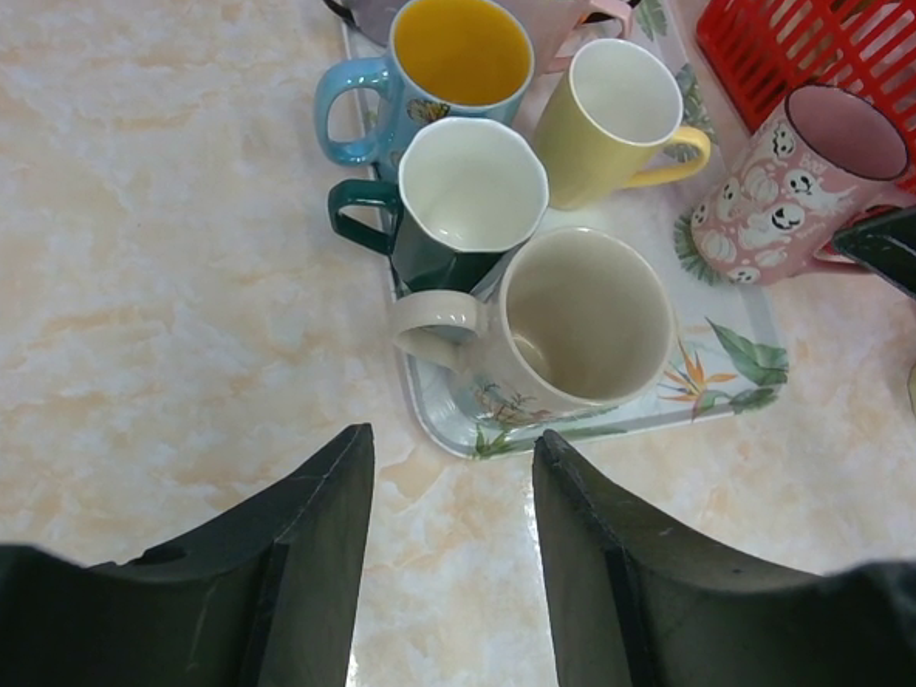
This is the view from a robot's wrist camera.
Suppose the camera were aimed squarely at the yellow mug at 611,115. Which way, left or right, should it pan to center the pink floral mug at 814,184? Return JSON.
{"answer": "right"}
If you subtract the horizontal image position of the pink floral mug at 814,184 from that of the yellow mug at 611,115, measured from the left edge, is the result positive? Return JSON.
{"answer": "no"}
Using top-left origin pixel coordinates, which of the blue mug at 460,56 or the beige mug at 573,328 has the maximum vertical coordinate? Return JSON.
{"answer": "the beige mug"}
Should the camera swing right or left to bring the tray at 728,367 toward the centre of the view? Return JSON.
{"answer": "right"}
